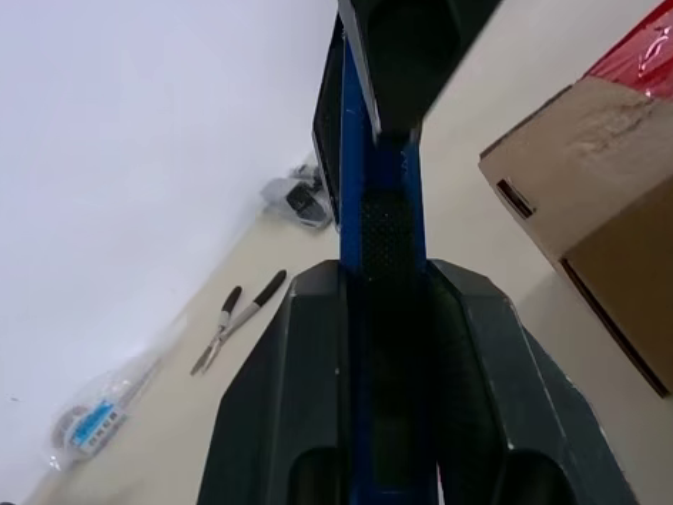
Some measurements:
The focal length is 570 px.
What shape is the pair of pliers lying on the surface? It is long and narrow, with two handles spread in a V.
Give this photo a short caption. Gripper above a cluttered pale surface
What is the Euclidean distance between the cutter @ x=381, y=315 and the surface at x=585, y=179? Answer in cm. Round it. 12 cm
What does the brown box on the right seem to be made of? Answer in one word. Cardboard
